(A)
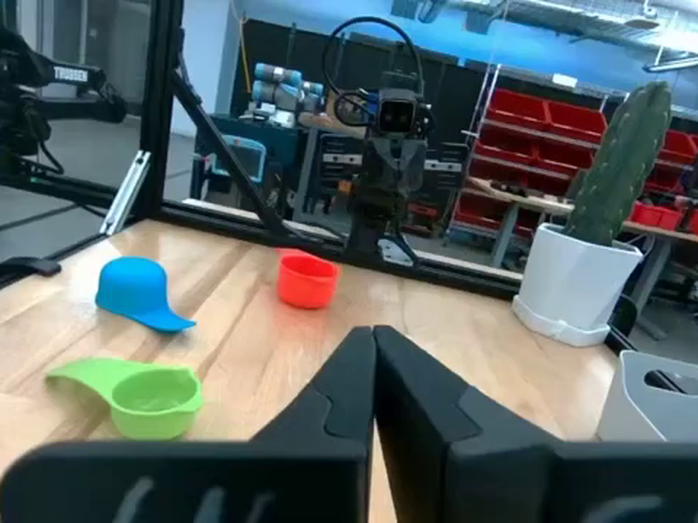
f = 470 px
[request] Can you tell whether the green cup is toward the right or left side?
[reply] Left.
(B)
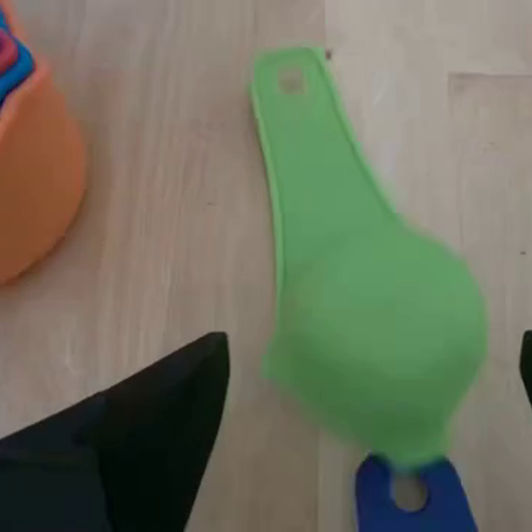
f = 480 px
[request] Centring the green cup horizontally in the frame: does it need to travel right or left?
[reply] Left.
